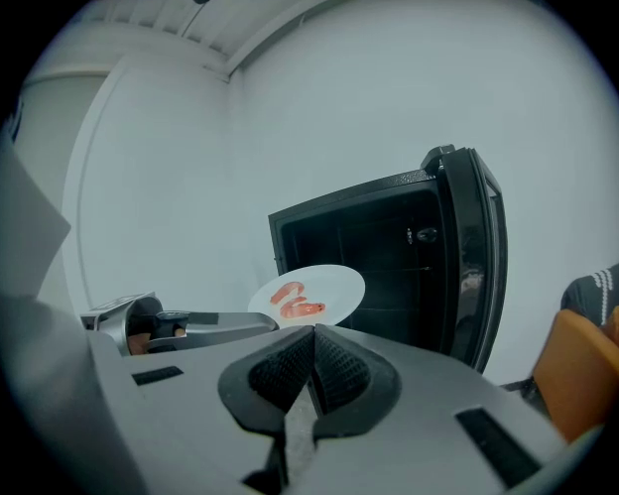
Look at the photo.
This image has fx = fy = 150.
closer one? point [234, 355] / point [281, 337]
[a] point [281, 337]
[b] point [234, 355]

b

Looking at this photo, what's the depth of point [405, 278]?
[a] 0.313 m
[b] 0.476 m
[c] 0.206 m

b

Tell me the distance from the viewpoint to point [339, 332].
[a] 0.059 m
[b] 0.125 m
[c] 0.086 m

c

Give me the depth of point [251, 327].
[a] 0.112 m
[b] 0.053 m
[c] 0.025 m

a

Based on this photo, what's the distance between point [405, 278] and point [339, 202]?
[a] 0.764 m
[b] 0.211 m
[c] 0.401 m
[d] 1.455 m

c

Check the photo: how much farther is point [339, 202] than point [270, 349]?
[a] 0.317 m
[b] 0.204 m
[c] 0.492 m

b

